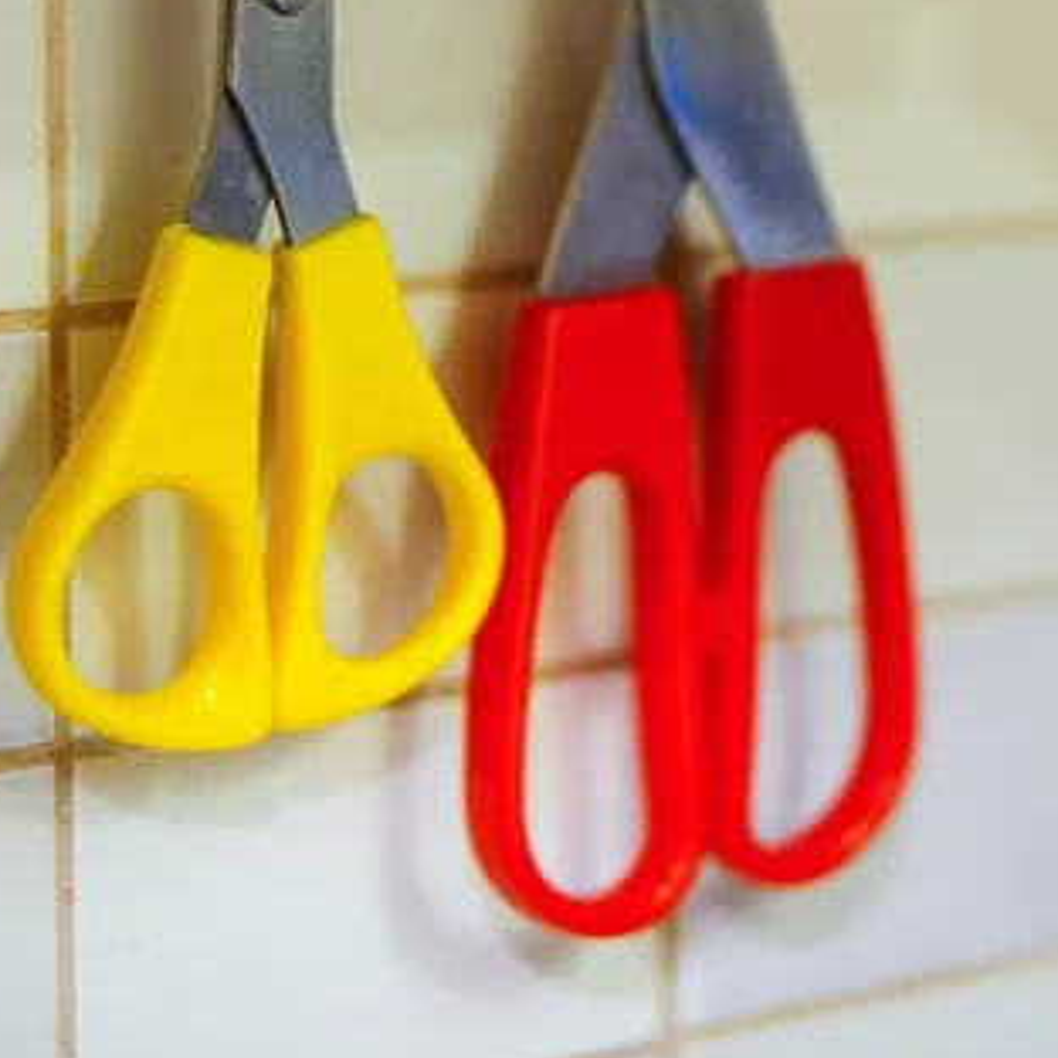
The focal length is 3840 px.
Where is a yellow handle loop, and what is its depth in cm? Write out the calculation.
Pixel: (188, 456)
Edges: (140, 740), (201, 239)
Span in pixels = sqrt((201 - 140)^2 + (740 - 239)^2) = 505 px
Physical span ≈ 5.7 cm
Distance from the camera = focal length * physical span / span in pixels = 3840 * 5.7 / 505 = 43.3 cm
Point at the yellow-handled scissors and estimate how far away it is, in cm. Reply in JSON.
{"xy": [232, 276], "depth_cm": 43.3}
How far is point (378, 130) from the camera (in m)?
0.468
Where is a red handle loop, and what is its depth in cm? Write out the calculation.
Pixel: (534, 469)
Edges: (588, 930), (601, 300)
Span in pixels = sqrt((601 - 588)^2 + (930 - 300)^2) = 630 px
Physical span ≈ 7.6 cm
Distance from the camera = focal length * physical span / span in pixels = 3840 * 7.6 / 630 = 46.3 cm
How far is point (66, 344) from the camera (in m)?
0.453
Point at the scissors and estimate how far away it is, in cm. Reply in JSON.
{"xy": [629, 211], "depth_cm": 46.5}
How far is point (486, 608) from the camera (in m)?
0.449
